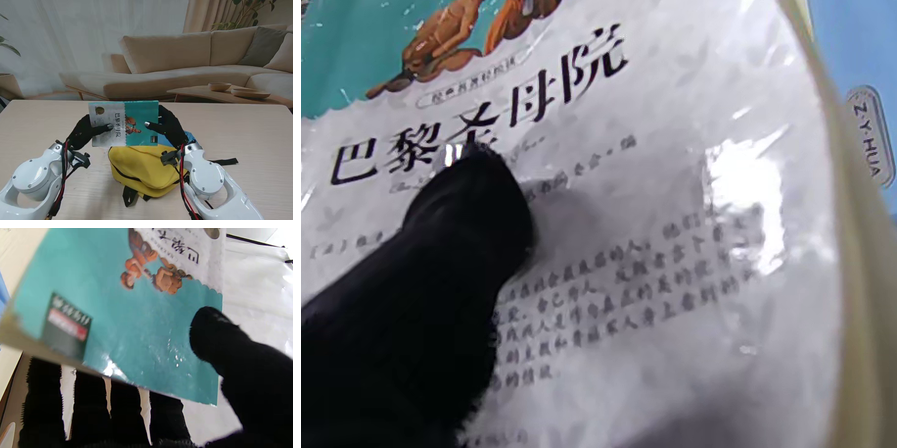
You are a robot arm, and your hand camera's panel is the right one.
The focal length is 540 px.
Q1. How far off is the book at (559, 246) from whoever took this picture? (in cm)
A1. Somewhere near 10.3cm.

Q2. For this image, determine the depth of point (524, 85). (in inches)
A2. About 5.1in.

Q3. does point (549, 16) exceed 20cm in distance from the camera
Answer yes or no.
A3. no

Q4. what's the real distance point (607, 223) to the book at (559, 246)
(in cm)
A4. Roughly 1.0cm.

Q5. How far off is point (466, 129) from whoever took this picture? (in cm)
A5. Approximately 13.1cm.

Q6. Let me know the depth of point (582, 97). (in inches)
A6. 4.7in or so.

